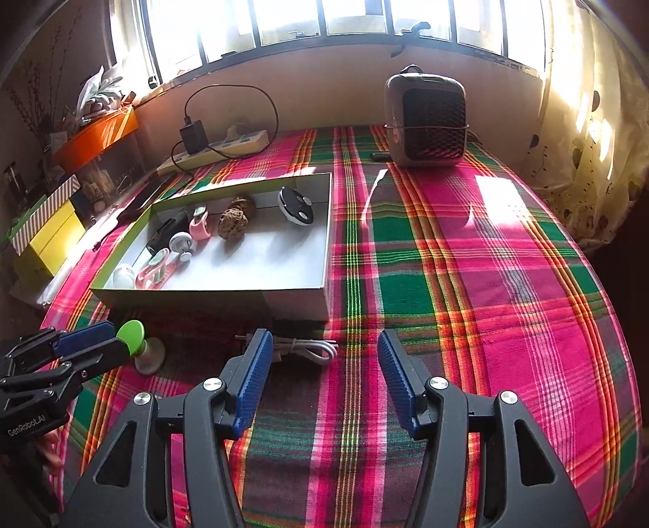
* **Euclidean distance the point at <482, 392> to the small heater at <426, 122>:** 293 mm.
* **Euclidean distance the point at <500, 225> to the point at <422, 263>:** 120 mm.
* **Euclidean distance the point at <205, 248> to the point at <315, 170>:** 180 mm.
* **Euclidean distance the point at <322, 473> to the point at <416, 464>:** 50 mm.
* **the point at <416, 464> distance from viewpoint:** 97 mm.
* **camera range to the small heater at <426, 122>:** 250 mm.
